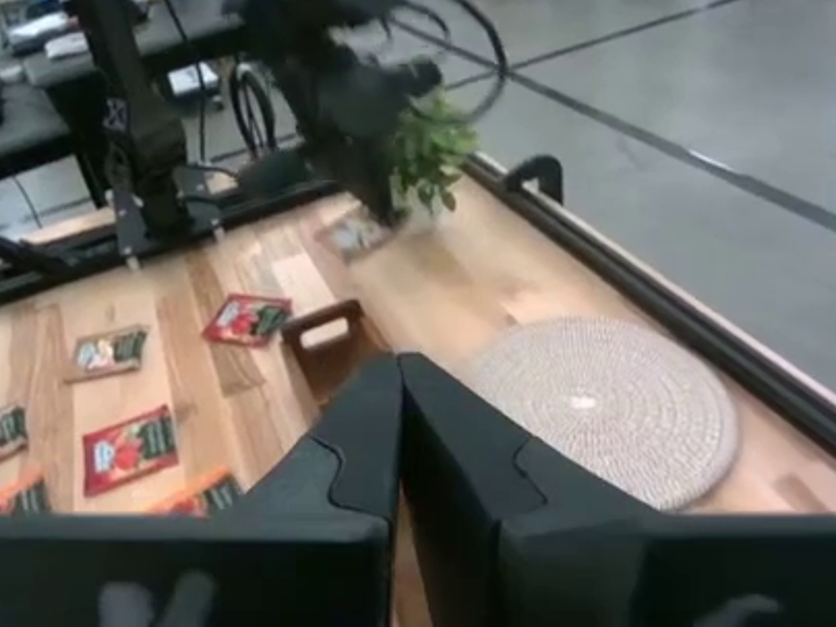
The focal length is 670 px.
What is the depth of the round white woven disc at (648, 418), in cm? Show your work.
Real size ≈ 18.6 cm
Edge pixels: (515, 330), (727, 471)
Size in pixels = √((727 − 515)² + (471 − 330)²) = 255 px
Depth = focal length × real size / size in pixels = 670 × 18.6 / 255 = 48.9 cm
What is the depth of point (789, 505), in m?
0.400
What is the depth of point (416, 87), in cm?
54.6
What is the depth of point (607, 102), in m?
2.924
